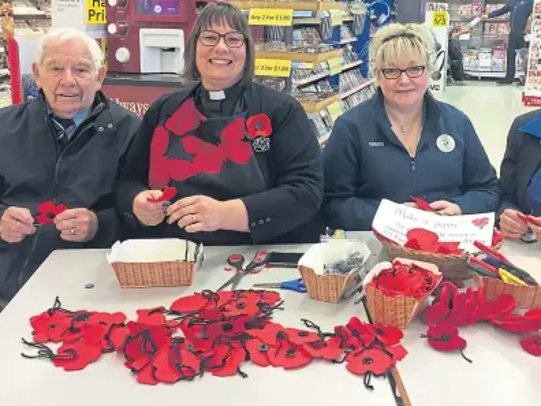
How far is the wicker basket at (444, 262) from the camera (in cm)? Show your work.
Opposite edges: (377, 239), (502, 238)
True span across the view ~ 35.0 cm
Span in the image = sqrt((502 - 377)**2 + (239 - 238)**2) = 125 px
Focal length ~ 630 px
Distance = focal length * true span / span in the image = 630 * 35.0 / 125 = 176.4 cm
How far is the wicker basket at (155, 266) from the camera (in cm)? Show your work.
Opposite edges: (107, 260), (201, 258)
True span across the view ~ 26.2 cm
Span in the image = sqrt((201 - 107)**2 + (260 - 258)**2) = 94 px
Distance = focal length * true span / span in the image = 630 * 26.2 / 94 = 175.6 cm
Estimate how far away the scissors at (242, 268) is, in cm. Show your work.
Opposite edges: (216, 290), (268, 252)
True span across the view ~ 19.5 cm
Span in the image = sqrt((268 - 216)**2 + (290 - 252)**2) = 64 px
Distance = focal length * true span / span in the image = 630 * 19.5 / 64 = 192.0 cm
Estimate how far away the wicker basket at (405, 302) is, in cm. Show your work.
Opposite edges: (363, 281), (440, 281)
True span across the view ~ 18.6 cm
Span in the image = 440 - 363 = 77 px
Distance = focal length * true span / span in the image = 630 * 18.6 / 77 = 152.2 cm
